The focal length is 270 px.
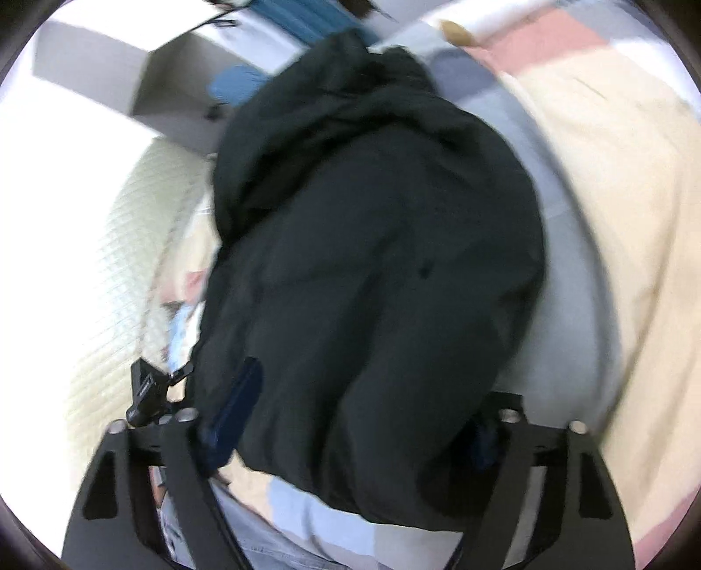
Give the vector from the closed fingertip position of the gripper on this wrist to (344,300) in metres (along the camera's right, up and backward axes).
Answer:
(-0.003, 0.029, -0.051)

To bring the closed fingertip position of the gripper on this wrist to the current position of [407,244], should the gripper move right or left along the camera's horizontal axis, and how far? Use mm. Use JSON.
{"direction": "right", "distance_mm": 37}

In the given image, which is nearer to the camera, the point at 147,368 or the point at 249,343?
the point at 249,343

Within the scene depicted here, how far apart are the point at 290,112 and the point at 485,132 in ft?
0.775

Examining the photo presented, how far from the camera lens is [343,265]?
0.198 metres

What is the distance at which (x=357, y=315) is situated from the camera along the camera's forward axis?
0.169 meters

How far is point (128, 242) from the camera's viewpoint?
0.856 m

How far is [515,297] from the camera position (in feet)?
0.359

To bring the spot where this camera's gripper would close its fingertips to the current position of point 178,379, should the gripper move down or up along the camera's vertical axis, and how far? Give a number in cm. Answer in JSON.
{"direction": "down", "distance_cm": 11.0}

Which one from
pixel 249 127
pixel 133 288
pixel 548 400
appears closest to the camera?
pixel 548 400

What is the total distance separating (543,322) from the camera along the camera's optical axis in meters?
0.132

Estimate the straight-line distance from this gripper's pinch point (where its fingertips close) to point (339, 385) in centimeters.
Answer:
3.4

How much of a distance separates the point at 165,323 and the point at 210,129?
1139 mm

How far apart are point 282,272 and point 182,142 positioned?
4.679 ft

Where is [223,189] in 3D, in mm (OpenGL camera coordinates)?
(-203, 162, -387)

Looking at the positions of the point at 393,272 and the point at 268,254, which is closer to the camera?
the point at 393,272

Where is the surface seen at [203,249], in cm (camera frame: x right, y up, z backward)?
(-47.9, 12.8, -79.8)

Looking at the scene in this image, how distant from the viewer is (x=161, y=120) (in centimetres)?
101.0

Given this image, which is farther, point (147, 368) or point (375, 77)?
point (147, 368)

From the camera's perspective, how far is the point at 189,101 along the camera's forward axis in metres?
1.139

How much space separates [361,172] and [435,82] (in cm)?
21.1

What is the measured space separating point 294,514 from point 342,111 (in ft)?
1.424

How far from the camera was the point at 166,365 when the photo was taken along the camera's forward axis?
84.2cm

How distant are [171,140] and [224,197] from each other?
1.184m

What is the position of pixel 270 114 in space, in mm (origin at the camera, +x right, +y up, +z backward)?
(-100, 226, -287)

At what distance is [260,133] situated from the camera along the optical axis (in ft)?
0.985

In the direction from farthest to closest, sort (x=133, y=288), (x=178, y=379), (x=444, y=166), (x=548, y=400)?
(x=133, y=288) > (x=178, y=379) > (x=444, y=166) > (x=548, y=400)
